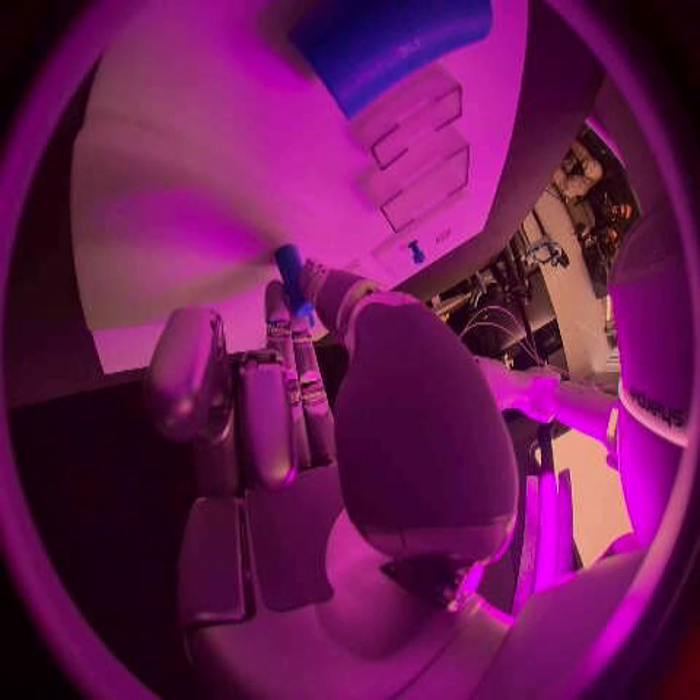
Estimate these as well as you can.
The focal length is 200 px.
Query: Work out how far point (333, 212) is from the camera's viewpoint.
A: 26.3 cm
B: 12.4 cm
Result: B
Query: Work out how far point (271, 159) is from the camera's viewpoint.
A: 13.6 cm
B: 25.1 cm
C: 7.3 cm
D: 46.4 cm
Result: C
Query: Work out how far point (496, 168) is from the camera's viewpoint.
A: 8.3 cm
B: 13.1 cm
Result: B
